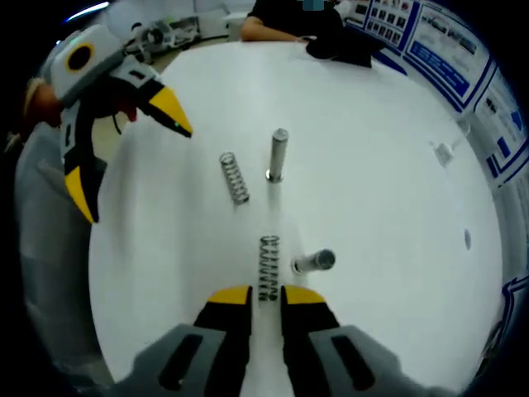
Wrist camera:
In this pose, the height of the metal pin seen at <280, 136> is 5.8 centimetres.
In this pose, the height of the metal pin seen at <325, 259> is 5.8 centimetres.
